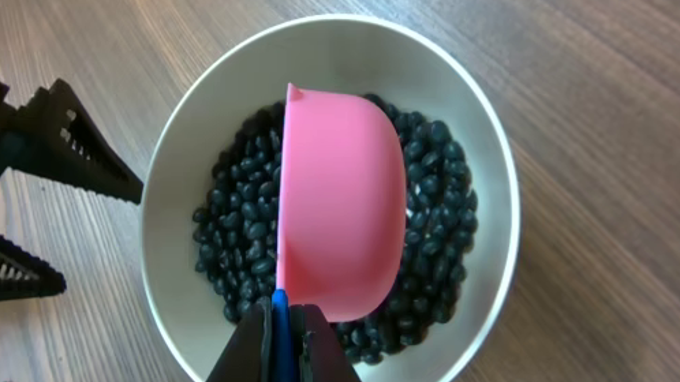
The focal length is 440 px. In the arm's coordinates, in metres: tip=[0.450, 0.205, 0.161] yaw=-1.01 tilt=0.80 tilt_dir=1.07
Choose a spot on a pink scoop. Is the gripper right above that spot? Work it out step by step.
Pink scoop: at (343, 176)
Spot straight below the gripper: (406, 299)
Error right in the picture ≈ 0.005 m (measured in the arm's xy plane; from this camera angle, the point appears left of the landing spot)
Error up in the picture ≈ 0.037 m
Picture right, in the arm's axes = (cos(yaw), sin(yaw)) = (cos(-1.01), sin(-1.01)) = (0.532, -0.847)
Picture up, in the arm's axes = (-sin(yaw), cos(yaw)) = (0.847, 0.532)
Move = error right · picture right + error up · picture up = 0.005 · (0.532, -0.847) + 0.037 · (0.847, 0.532) = (0.034, 0.015) m
New position = tip + move = (0.450, 0.205) + (0.034, 0.015) = (0.484, 0.220) m
Length of the move = √(0.034² + 0.015²) = 0.037 m
Lined up (within 0.02 m)? 0.037 ≥ 0.02, so no
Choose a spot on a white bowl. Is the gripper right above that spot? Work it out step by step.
White bowl: at (337, 53)
Spot straight below the gripper: (406, 299)
Error right in the picture ≈ -0.019 m
Error up in the picture ≈ 0.111 m
Picture right, in the arm's axes = (cos(yaw), sin(yaw)) = (cos(-1.01), sin(-1.01)) = (0.532, -0.847)
Picture up, in the arm's axes = (-sin(yaw), cos(yaw)) = (0.847, 0.532)
Move = error right · picture right + error up · picture up = -0.019 · (0.532, -0.847) + 0.111 · (0.847, 0.532) = (0.084, 0.075) m
New position = tip + move = (0.450, 0.205) + (0.084, 0.075) = (0.534, 0.280) m
Length of the move = √(0.084² + 0.075²) = 0.113 m
Lined up (within 0.02 m)? 0.113 ≥ 0.02, so no
